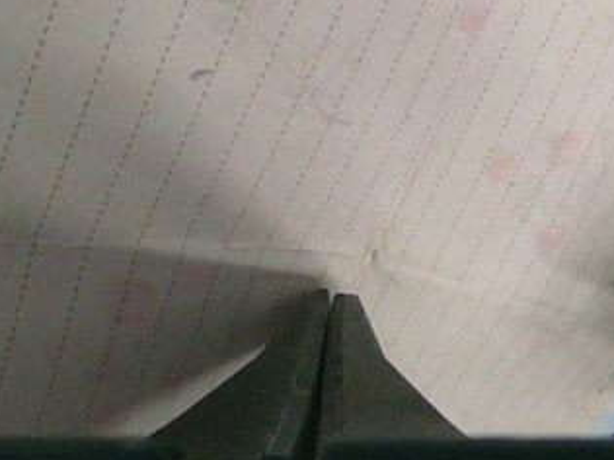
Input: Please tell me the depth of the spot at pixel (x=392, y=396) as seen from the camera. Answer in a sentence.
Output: The depth is 0.092 metres.
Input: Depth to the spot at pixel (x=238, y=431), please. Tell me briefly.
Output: 0.082 metres from the camera.
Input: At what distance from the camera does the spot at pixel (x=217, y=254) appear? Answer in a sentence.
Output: I'd say 0.131 metres.
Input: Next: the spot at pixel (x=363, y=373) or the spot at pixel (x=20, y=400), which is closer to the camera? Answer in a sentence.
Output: It looks like the spot at pixel (x=363, y=373) is nearer.
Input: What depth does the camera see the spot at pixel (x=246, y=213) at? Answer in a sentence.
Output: I'd say 0.130 metres.
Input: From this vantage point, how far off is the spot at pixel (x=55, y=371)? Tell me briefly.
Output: About 0.126 metres.
